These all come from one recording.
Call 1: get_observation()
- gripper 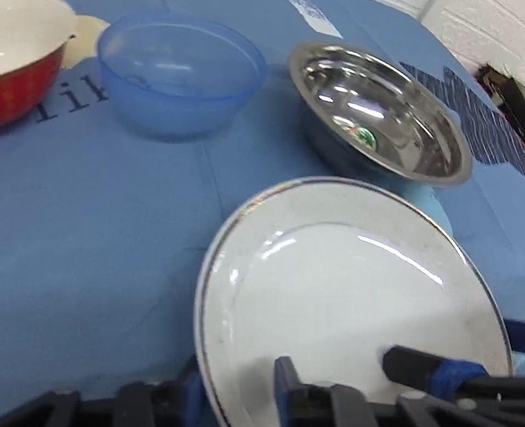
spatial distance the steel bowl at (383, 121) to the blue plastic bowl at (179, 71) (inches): 6.2
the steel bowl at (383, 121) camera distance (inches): 12.1
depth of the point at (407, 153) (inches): 11.7
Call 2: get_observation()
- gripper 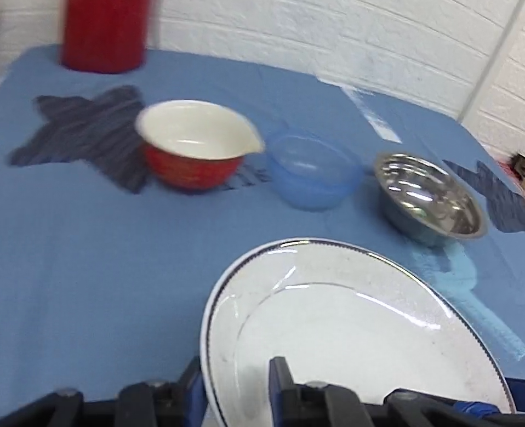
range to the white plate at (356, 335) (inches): 7.6
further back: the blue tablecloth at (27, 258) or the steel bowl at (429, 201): steel bowl
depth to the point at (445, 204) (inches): 18.0
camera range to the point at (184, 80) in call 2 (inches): 22.7
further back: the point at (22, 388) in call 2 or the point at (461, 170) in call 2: point at (461, 170) in call 2
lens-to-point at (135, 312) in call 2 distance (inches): 10.7
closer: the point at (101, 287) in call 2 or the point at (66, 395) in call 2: point at (66, 395) in call 2
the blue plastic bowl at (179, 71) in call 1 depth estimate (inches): 10.9
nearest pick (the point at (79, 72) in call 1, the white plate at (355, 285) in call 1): white plate at (355, 285) in call 1
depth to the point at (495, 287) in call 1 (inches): 10.6
